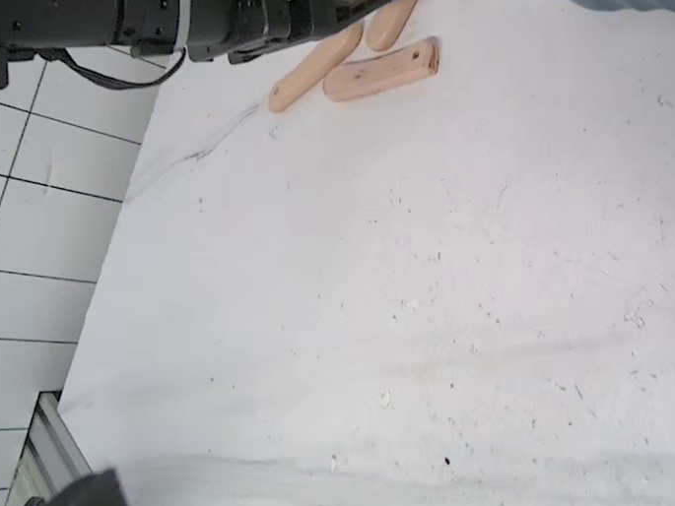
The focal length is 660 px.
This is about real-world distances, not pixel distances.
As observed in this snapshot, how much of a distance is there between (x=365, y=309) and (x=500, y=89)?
0.457ft

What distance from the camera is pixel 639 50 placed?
264 mm

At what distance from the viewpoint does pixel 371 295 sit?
1.263 feet

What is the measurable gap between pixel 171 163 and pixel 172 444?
0.754 feet

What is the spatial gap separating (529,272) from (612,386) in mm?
60

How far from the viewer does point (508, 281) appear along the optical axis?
0.307 metres

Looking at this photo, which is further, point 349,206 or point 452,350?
point 349,206

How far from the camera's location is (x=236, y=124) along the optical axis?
550 mm

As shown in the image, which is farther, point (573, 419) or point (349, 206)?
point (349, 206)

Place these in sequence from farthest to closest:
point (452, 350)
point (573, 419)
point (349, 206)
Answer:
point (349, 206)
point (452, 350)
point (573, 419)

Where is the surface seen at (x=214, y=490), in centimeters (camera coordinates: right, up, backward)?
(-7.3, -13.8, -47.7)

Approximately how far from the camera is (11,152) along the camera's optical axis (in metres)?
0.678

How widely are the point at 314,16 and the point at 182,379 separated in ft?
1.021

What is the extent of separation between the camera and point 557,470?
0.274m

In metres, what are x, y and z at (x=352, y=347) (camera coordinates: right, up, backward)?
(0.012, -0.047, -0.390)

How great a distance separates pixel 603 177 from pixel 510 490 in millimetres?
130

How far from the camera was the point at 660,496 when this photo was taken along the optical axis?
0.782ft

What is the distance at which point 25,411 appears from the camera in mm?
742

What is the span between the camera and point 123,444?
23.42 inches

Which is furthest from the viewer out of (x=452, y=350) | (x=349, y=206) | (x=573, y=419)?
(x=349, y=206)

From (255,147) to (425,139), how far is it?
0.187 metres

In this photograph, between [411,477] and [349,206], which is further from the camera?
[349,206]

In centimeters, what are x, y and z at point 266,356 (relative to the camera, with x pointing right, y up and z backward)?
(-4.1, -5.9, -45.8)
